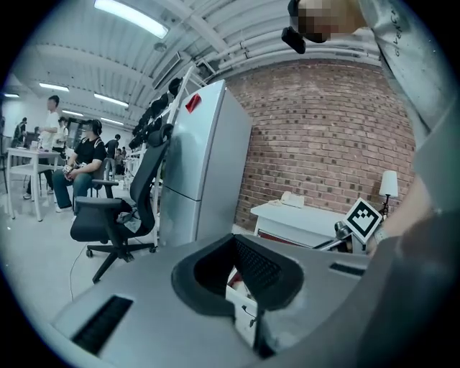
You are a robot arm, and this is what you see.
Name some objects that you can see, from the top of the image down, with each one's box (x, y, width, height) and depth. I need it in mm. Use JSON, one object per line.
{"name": "silver refrigerator", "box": [159, 80, 93, 167], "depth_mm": 618}
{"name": "white telephone", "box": [280, 191, 25, 17], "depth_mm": 691}

